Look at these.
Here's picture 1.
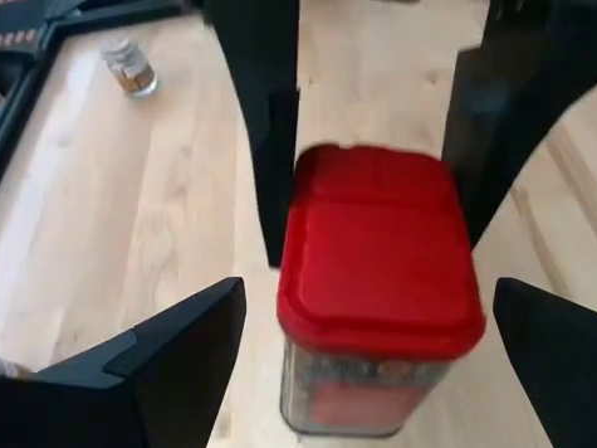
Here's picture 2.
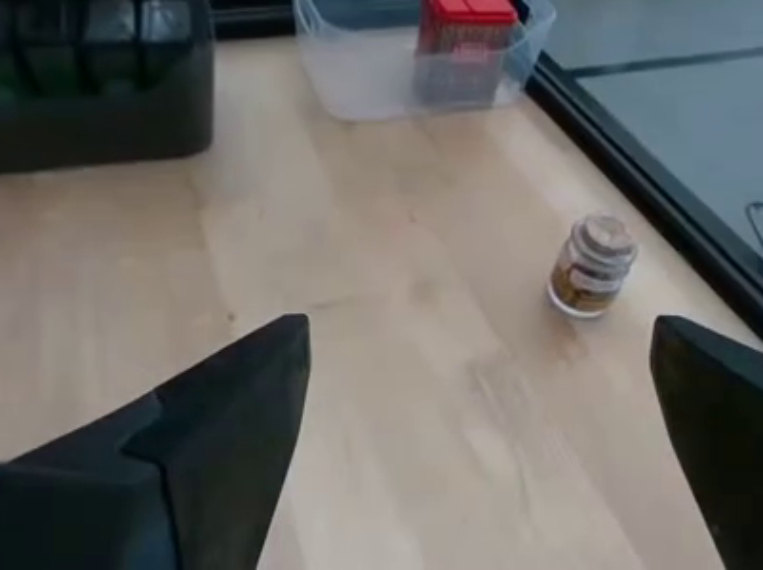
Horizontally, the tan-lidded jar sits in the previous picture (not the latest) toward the left.
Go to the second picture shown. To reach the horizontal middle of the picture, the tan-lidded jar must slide left.
